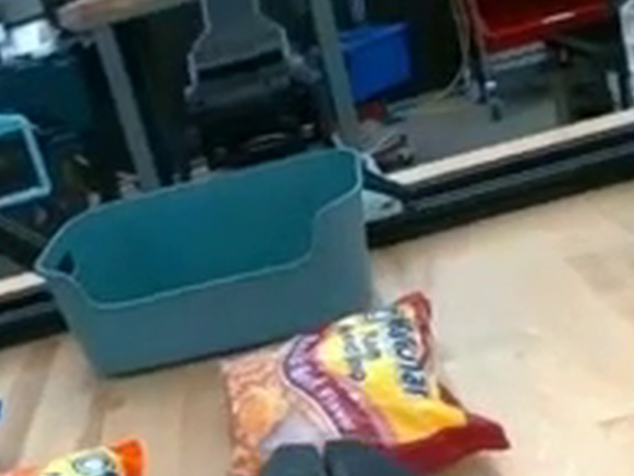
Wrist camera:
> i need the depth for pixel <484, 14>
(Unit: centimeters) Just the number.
371.8
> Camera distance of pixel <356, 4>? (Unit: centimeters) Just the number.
424.8
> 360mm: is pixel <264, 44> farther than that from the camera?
yep
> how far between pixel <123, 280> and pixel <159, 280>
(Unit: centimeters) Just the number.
2.4
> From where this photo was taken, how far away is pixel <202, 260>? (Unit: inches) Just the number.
27.5
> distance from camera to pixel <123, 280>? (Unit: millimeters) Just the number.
695
